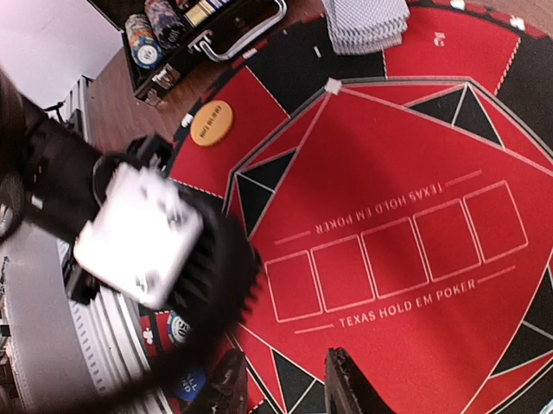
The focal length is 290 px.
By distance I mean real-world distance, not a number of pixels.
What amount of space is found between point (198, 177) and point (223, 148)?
0.116ft

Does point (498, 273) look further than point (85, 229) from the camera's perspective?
Yes

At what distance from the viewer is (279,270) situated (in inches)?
8.33

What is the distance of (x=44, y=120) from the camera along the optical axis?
0.349 feet

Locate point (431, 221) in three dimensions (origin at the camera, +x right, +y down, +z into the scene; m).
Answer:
(0.099, 0.011, 0.175)

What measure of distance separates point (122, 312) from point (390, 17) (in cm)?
38.1

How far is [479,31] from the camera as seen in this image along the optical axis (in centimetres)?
18.3

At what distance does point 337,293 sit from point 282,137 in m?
0.13

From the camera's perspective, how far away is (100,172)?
4.93 inches

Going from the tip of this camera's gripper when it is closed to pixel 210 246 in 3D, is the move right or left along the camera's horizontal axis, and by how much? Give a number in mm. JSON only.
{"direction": "left", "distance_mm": 24}

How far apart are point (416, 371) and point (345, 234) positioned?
10.7cm

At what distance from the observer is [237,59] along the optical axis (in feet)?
0.93

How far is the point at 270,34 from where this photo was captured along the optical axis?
276 mm

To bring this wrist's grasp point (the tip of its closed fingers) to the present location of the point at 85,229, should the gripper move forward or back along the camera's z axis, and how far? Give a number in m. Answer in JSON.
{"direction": "forward", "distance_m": 0.024}

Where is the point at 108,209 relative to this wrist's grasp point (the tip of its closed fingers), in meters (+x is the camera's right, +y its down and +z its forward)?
(-0.072, -0.053, 0.015)

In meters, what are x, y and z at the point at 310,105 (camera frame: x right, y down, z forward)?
(0.025, -0.082, 0.233)

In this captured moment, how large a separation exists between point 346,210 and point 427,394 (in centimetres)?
14.2

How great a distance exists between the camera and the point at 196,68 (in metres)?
0.31

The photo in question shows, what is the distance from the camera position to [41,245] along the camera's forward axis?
39.7 cm

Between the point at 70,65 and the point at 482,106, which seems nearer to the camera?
the point at 482,106

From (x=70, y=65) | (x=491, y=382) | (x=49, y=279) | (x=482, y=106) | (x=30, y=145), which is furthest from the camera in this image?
(x=70, y=65)

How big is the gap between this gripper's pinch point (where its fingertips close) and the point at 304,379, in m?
0.12

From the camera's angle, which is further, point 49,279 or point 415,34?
point 49,279

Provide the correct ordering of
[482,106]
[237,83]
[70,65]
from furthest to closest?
[70,65] > [237,83] > [482,106]

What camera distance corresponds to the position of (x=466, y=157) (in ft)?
0.57

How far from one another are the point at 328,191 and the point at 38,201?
0.596 feet

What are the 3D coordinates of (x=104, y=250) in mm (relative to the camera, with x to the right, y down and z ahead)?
(-68, 18, 98)
